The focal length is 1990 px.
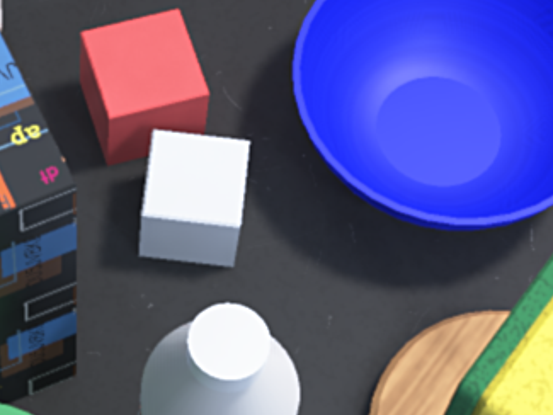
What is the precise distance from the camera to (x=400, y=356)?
0.894 meters

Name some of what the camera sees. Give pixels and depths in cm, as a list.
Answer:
- cube (142, 84): 90.6 cm

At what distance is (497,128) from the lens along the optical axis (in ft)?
3.157

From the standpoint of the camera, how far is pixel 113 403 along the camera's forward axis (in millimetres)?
885

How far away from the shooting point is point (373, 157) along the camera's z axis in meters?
0.948

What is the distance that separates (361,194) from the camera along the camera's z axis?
35.13 inches

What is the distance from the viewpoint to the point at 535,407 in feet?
1.541
